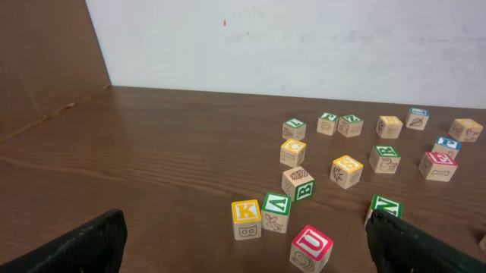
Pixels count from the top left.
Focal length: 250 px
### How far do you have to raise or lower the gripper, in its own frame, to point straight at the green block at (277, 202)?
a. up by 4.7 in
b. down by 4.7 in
b

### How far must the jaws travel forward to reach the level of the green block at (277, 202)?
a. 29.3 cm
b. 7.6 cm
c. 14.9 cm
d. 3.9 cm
c

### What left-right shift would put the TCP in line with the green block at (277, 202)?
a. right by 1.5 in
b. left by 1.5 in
a

